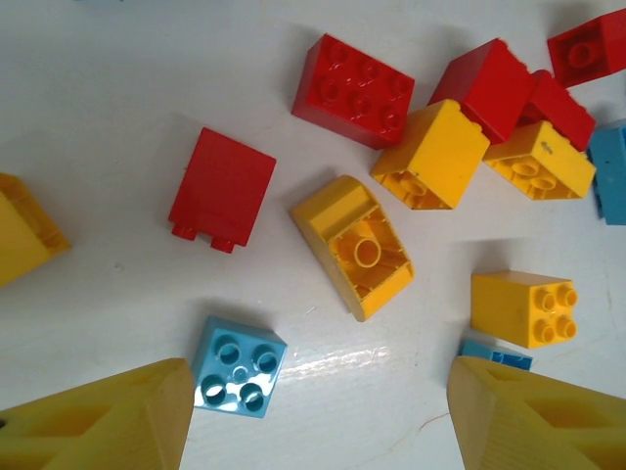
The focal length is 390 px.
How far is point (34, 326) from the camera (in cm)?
14.1
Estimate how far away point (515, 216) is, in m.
0.231
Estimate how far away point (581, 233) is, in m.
0.255
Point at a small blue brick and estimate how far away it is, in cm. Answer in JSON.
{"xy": [238, 361], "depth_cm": 14.9}
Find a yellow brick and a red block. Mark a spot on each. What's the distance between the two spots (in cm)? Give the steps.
Yellow brick: at (428, 168), depth ≈ 16.7 cm
Red block: at (353, 95), depth ≈ 16.5 cm
Gap in the image plane ≈ 4.5 cm
Depth gap = 16.7 - 16.5 = 0.2 cm
Distance = sqrt(gap in the image plane^2 + depth gap^2) = sqrt(4.5^2 + 0.2^2) = 4.5 cm
